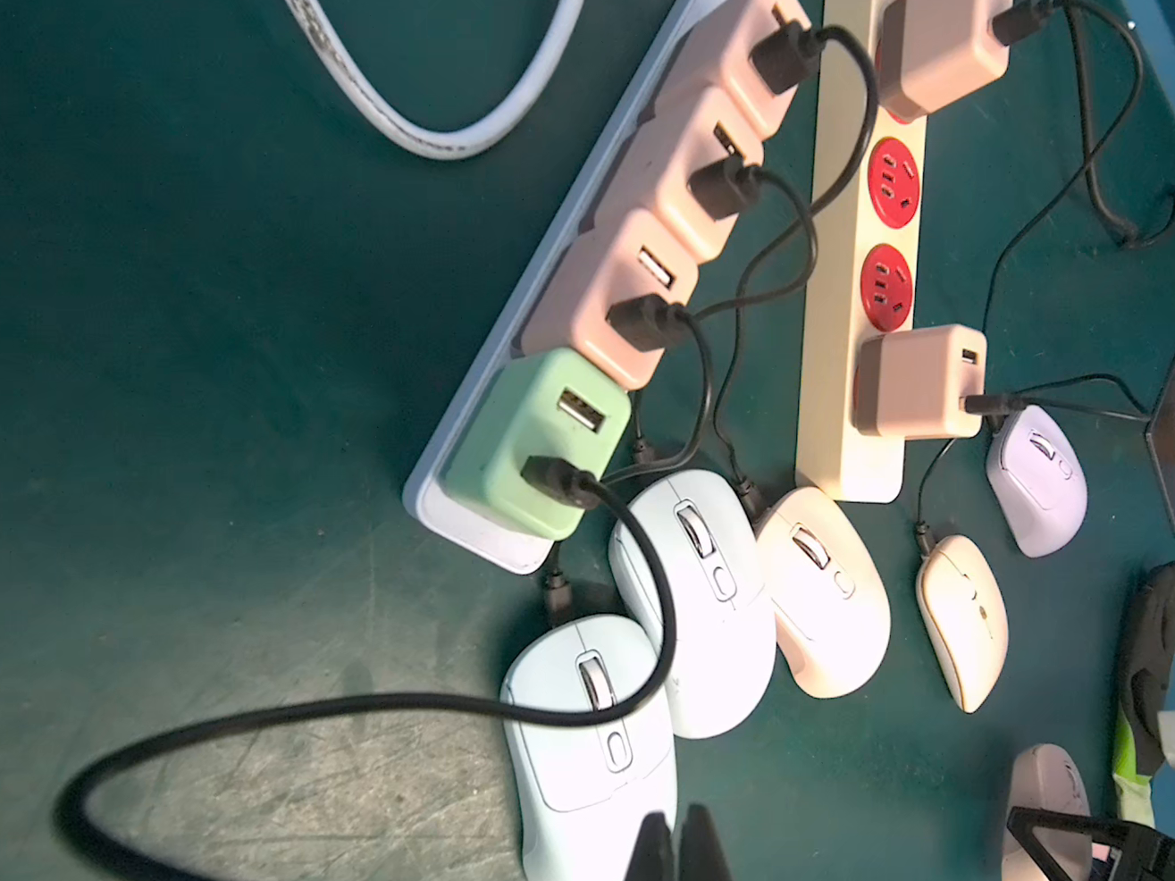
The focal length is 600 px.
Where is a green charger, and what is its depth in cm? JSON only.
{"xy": [557, 411], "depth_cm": 14.3}
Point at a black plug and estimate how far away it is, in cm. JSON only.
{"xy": [789, 54], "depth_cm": 15.8}
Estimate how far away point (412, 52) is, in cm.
18.4
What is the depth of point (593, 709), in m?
0.202
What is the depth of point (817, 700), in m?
0.308
